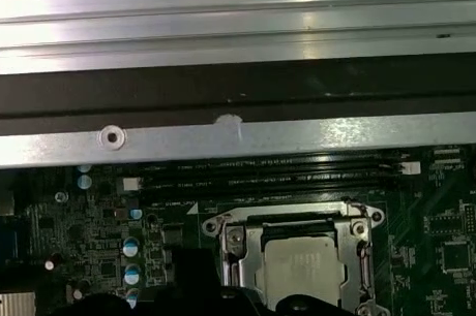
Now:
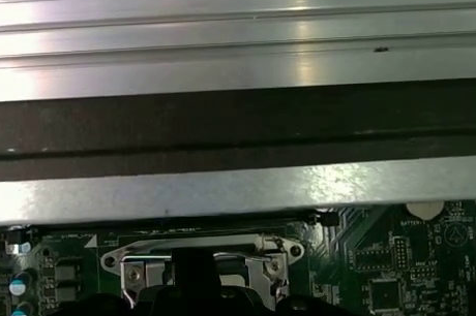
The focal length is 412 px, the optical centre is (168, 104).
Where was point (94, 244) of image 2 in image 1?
[196, 211]
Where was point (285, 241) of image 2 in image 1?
[367, 207]
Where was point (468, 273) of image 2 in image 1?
out of view
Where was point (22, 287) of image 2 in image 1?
[134, 249]
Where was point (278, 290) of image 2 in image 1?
[363, 251]
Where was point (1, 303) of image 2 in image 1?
[111, 264]
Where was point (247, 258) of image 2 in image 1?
[336, 222]
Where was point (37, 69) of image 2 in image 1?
[128, 53]
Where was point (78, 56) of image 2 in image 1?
[166, 41]
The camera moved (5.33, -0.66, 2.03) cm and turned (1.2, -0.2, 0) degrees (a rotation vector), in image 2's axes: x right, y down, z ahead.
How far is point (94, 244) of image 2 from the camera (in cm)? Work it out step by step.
Match in image 1: (196, 211)
Lens distortion: small
Corrected for the turn = (196, 211) rotated by (-1.2, 0.2, 0) degrees = (198, 220)
Parallax in x = 198 − 94 = 104 px
Pixels from centre = 198 − 168 = 30 px
Depth = (focal length × move right − pixels from centre × move ahead) / parallax = (412 × 5.33 − 30 × 2.03) / 104 = (2195.96 − 60.9) / 104 = 2135.06 / 104 = 20.5 cm
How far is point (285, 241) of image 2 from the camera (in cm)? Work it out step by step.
Match in image 1: (367, 207)
Lens distortion: small
Corrected for the turn = (367, 207) rotated by (-1.2, 0.2, 0) degrees = (370, 216)
Parallax in x = 370 − 285 = 85 px
Pixels from centre = 370 − 168 = 202 px
Depth = (focal length × move right − pixels from centre × move ahead) / parallax = (412 × 5.33 − 202 × 2.03) / 85 = (2195.96 − 410.06) / 85 = 1785.9 / 85 = 21.0 cm
